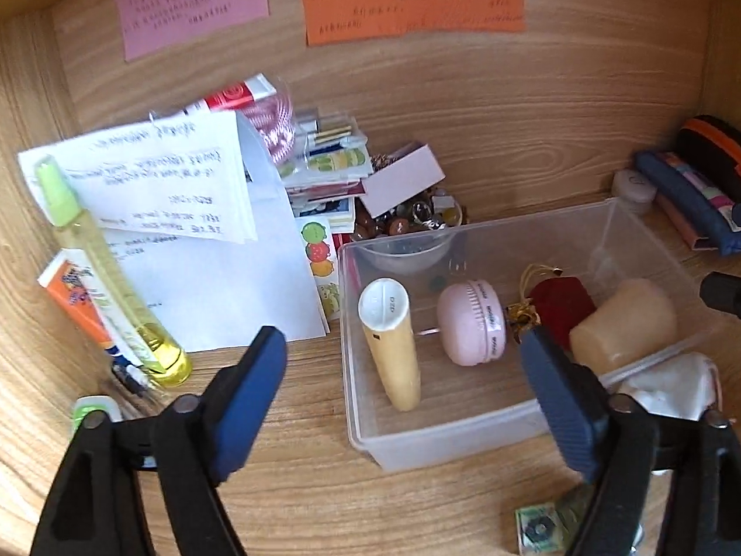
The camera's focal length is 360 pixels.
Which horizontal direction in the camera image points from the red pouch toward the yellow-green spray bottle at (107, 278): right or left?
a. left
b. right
a
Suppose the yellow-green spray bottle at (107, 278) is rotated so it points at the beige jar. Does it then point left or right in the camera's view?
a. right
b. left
a
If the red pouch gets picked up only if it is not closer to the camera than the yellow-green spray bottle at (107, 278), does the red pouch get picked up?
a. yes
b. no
a
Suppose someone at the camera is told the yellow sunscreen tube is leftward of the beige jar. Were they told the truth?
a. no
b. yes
b
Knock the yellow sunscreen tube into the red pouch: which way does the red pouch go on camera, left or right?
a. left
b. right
b
